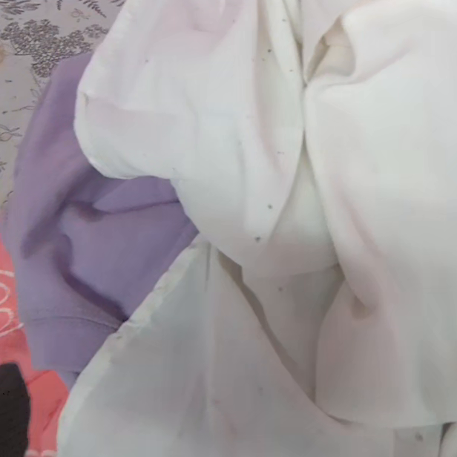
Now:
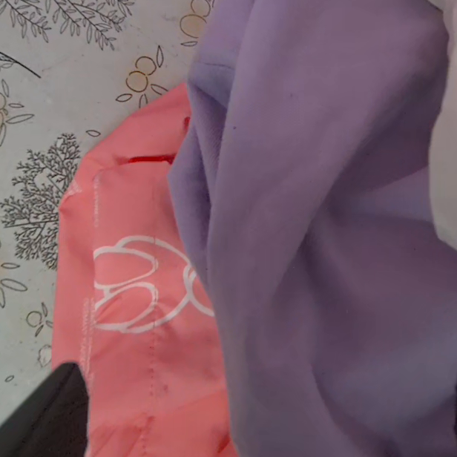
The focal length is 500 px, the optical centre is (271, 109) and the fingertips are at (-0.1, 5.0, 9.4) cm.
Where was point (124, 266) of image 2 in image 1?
out of view
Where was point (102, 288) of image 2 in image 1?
out of view
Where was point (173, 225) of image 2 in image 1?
[15, 261]
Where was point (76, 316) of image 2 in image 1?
out of view
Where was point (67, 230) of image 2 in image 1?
out of view
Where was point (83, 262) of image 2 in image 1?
out of view
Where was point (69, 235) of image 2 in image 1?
out of view
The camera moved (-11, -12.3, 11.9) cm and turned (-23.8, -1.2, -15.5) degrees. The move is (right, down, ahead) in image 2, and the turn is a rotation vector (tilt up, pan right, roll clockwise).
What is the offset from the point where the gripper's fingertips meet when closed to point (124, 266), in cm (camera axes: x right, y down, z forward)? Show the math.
In image 1: out of view, so can't triangulate
Estimated depth ~ 18.0 cm
Right of the camera ~ -5.3 cm
Down from the camera ~ 5.3 cm
From the fingertips = (right, down, depth) - fingertips = (-5.3, 5.3, 18.0) - (-0.1, 5.0, 9.4) = (-5.2, 0.3, 8.6) cm
Between the fingers? no
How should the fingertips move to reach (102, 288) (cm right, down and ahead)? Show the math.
In image 1: out of view, so can't triangulate
Estimated depth ~ 18.1 cm
Right of the camera ~ -6.1 cm
Down from the camera ~ 6.1 cm
From the fingertips = (right, down, depth) - fingertips = (-6.1, 6.1, 18.1) - (-0.1, 5.0, 9.4) = (-6.0, 1.1, 8.7) cm
Between the fingers? no
